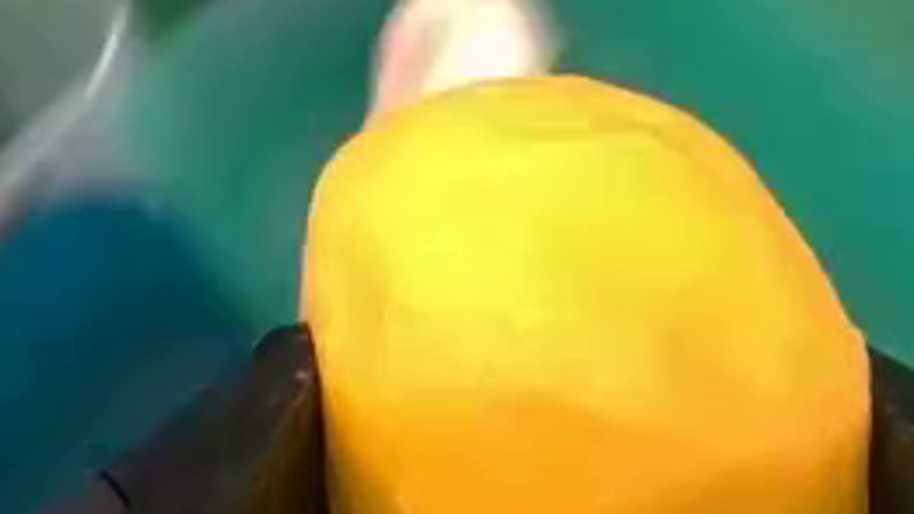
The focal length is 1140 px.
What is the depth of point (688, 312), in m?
0.086
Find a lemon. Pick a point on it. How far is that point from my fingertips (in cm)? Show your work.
Where the fingertips would meet: pixel (535, 387), depth ≈ 11.0 cm
Lemon: pixel (583, 435), depth ≈ 8.1 cm
Forward = object depth - fingertip depth = 8.1 - 11.0 = -2.9 cm
Right of the fingertips ≈ 0.1 cm
Down from the fingertips ≈ -0.1 cm
Distance = sqrt(forward^2 + right^2 + down^2) = sqrt((-2.9)^2 + 0.1^2 + (-0.1)^2) = 2.9 cm
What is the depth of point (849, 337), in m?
0.092
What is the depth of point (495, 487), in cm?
8.3
